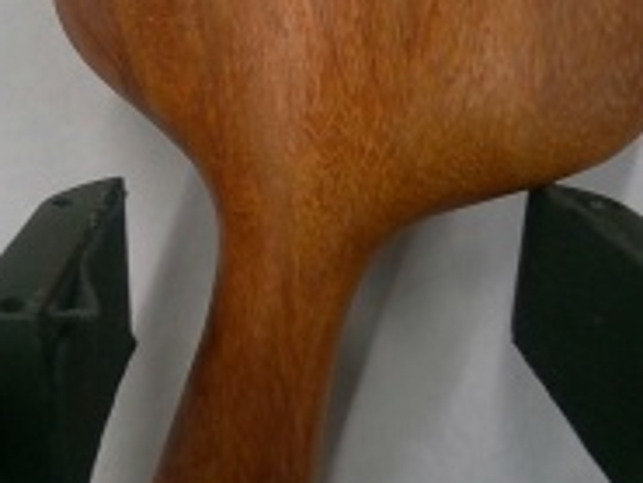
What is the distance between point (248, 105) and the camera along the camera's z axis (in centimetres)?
7.7

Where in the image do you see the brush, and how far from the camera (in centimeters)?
(380,1), 7.5 centimeters

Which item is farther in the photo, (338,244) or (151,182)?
(151,182)

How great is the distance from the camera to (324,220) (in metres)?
0.08

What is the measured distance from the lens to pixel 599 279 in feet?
0.27

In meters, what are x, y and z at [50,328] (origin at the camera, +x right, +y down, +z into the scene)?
(-0.025, 0.008, 0.067)

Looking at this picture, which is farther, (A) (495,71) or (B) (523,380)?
(B) (523,380)

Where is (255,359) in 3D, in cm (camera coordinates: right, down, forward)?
(-0.7, 1.2, 7.9)

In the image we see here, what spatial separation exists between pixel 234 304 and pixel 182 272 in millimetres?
48

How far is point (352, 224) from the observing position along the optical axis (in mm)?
79

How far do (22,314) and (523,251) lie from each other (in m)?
0.06

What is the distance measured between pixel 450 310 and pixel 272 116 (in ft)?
0.20

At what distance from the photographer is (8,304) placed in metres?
0.07

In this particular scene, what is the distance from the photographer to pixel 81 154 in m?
0.13

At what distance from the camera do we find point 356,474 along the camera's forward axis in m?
0.12

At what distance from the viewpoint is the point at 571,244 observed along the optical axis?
0.09 m

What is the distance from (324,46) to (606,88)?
29mm
